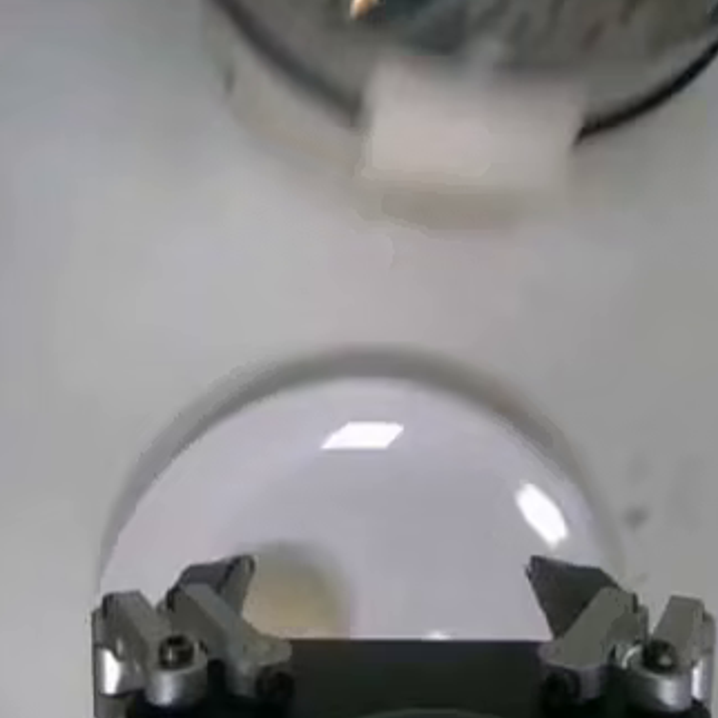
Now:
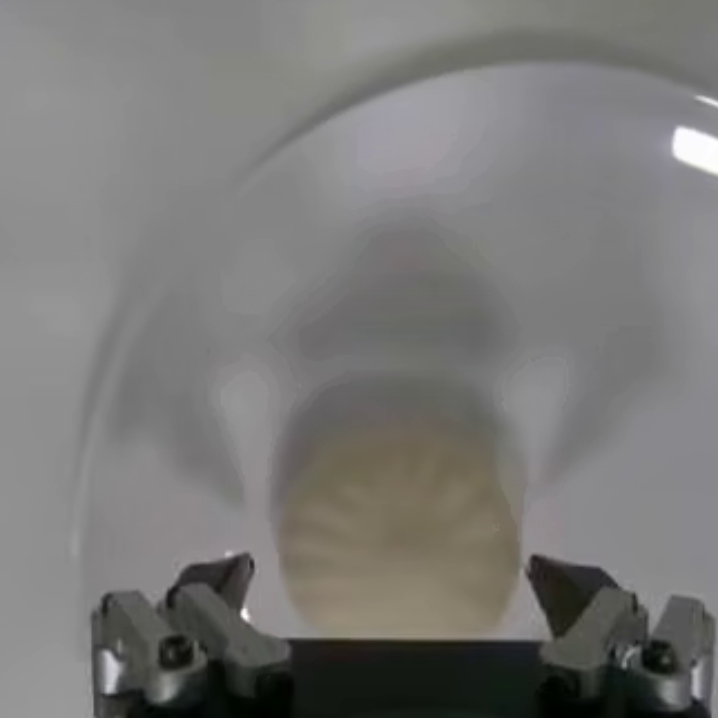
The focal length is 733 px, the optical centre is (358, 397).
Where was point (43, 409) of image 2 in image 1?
[72, 550]
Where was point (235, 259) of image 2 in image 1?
[190, 477]
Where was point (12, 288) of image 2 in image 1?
[61, 479]
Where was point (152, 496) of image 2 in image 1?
hidden
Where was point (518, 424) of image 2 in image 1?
[346, 577]
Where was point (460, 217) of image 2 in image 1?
[319, 459]
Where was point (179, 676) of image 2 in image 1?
on the gripper
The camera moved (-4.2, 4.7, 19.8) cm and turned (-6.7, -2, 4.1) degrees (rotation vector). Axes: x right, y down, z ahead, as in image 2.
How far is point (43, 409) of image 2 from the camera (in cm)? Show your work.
Match in image 1: (72, 550)
Lens distortion: small
With the camera's turn undone = (72, 550) rotated by (6.7, 2, -4.1) degrees = (114, 479)
Shift in x = 114 - 43 = 71 px
Pixels from centre = 114 - 358 = -244 px
Depth = (focal length * move right - pixels from centre * move ahead) / shift = (733 * (-4.2) - (-244) * 19.8) / 71 = (-3078.6 - (-4831.2)) / 71 = 1752.6 / 71 = 24.7 cm
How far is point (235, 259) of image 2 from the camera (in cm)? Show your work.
Match in image 1: (190, 477)
Lens distortion: small
With the camera's turn undone = (190, 477) rotated by (6.7, 2, -4.1) degrees = (221, 401)
Shift in y = 401 - 259 = 142 px
Pixels from centre = 401 - 397 = 4 px
Depth = (focal length * move down - pixels from centre * move ahead) / shift = (733 * 4.7 - 4 * 19.8) / 142 = (3445.1 - 79.2) / 142 = 3365.9 / 142 = 23.7 cm
